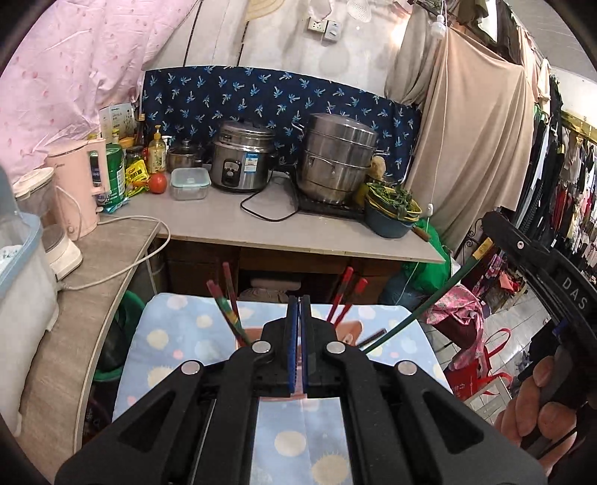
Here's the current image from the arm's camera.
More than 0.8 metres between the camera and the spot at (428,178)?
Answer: Yes
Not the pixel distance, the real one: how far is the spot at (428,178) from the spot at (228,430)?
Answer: 1.281 metres
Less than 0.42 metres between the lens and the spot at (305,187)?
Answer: No
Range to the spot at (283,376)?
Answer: 0.066 metres
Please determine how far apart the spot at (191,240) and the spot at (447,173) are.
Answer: 1.279 metres
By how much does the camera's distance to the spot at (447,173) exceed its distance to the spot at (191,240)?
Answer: 0.458 metres
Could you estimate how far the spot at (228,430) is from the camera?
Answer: 0.039 metres
